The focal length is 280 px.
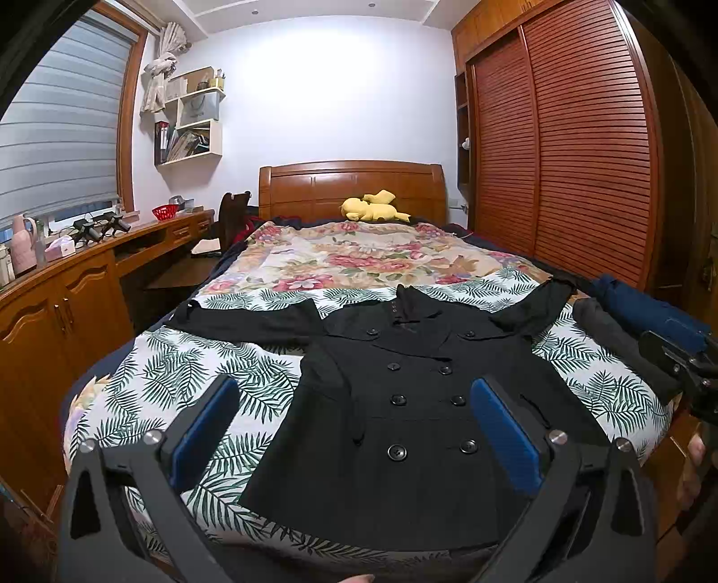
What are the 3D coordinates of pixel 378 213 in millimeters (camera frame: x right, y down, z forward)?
(164, -592, 1863)

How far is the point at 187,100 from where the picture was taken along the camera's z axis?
4.775 ft

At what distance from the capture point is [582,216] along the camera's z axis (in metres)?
0.809

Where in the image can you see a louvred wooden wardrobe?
(584,148)

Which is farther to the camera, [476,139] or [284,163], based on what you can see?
[284,163]

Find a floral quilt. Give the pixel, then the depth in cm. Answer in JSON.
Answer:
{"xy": [359, 256], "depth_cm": 131.1}

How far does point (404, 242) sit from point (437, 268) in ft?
1.809

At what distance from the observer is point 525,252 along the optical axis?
1258mm

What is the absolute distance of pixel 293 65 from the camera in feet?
5.323

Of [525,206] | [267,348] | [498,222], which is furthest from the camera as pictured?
[498,222]

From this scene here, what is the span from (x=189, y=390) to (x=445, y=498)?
41.3 centimetres

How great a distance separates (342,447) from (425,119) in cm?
239.7

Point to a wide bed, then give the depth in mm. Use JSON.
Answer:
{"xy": [189, 359], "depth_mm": 463}

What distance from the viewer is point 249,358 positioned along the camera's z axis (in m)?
0.511

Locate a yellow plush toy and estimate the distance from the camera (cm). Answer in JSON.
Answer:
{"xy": [373, 209], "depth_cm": 186.9}

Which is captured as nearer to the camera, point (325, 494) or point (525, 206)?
point (325, 494)

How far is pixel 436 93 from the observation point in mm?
1801

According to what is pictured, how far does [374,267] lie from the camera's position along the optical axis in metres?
1.137

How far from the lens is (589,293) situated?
26.14 inches

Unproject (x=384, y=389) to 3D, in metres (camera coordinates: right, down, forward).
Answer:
(0.046, 0.145, 0.419)

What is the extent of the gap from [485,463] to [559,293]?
659mm
